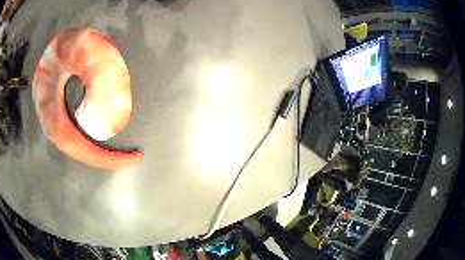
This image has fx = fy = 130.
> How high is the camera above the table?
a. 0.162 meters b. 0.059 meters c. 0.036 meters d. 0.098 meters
a
